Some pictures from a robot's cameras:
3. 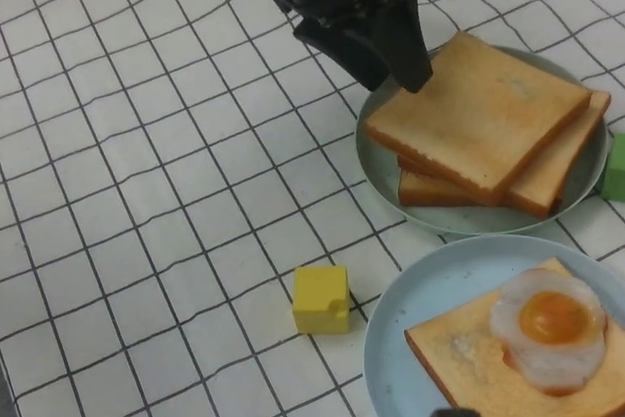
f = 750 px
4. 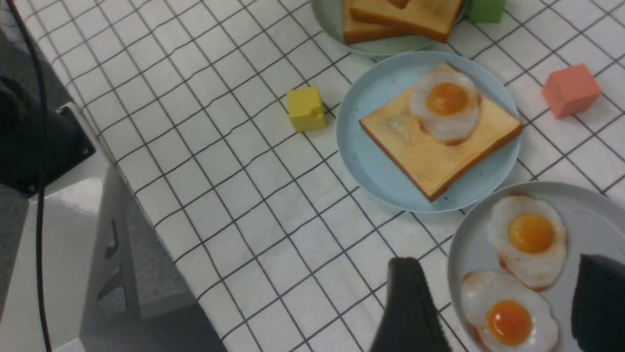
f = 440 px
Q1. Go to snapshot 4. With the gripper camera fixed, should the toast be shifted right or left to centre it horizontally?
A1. Left

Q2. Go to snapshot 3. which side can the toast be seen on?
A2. Right

